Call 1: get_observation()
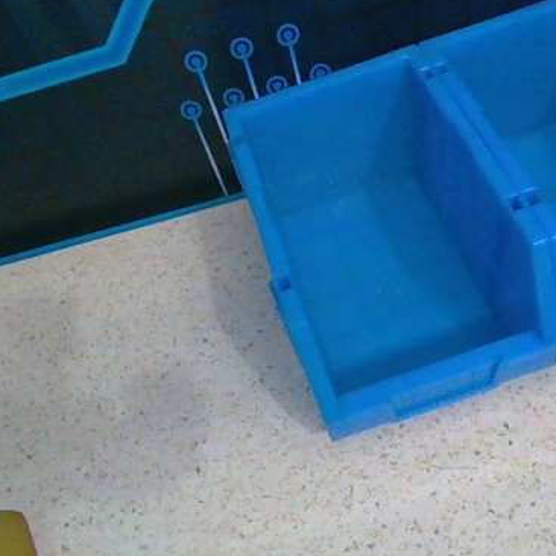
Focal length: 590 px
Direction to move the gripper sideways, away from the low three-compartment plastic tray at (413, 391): left.
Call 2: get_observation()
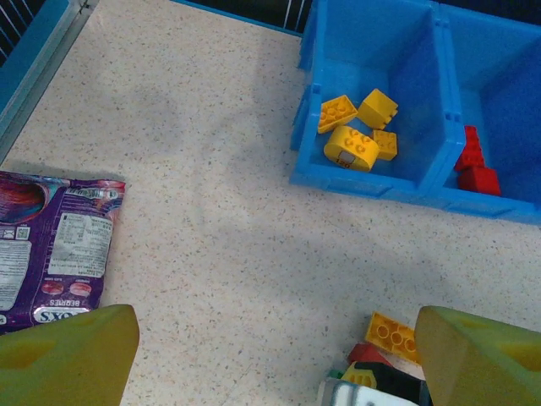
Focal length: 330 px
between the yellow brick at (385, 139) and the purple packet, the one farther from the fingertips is the yellow brick.
